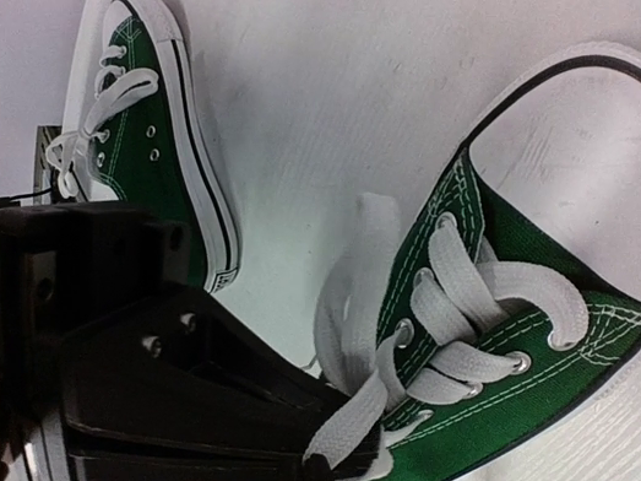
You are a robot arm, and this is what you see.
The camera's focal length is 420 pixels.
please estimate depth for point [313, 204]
8.4 inches or so.
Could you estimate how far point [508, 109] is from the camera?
4.2 inches from the camera.
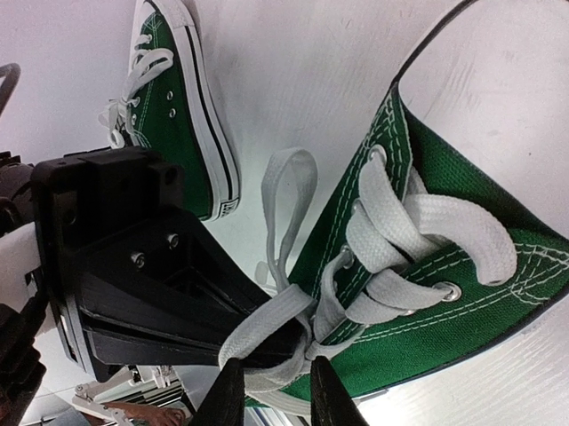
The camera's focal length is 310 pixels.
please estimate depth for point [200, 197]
8.9 inches or so.
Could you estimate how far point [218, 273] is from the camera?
4.9 inches from the camera.
